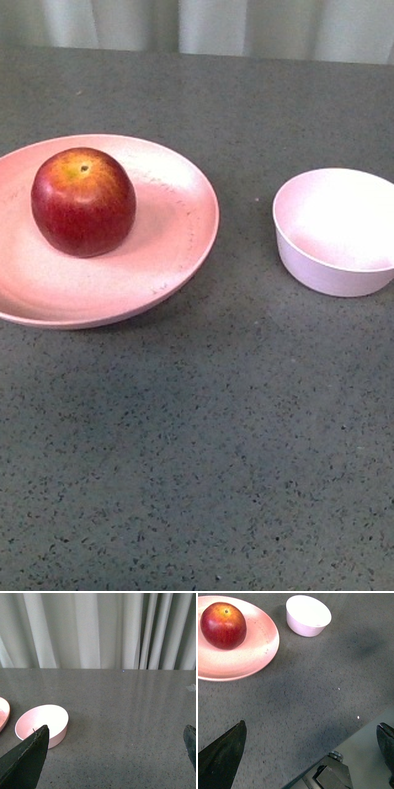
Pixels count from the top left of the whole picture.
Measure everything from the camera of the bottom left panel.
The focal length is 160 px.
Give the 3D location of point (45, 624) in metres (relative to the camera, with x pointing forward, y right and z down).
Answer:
(0.605, -0.195, -0.245)

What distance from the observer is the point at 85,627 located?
2.003 feet

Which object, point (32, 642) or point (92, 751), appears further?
point (32, 642)

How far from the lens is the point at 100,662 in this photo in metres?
0.689

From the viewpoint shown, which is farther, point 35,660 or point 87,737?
point 35,660

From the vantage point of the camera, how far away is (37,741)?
8.3 centimetres

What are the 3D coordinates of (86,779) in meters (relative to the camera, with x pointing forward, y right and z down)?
(0.305, -0.022, 0.167)

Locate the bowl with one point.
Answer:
(42, 724)

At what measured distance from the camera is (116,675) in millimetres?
650

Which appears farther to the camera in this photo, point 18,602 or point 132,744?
point 18,602

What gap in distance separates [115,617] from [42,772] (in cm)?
55.1

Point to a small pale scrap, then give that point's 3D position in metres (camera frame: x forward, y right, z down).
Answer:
[193, 687], at (0.569, 0.340, -0.014)

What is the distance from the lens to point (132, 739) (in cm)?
38.0

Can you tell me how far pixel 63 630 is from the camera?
65.0 cm

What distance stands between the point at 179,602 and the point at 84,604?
0.320m

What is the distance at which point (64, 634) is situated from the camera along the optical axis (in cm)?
65.9

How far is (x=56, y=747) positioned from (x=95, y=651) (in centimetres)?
42.0

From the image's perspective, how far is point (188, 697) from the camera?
0.516 meters

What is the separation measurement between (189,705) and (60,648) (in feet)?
1.736
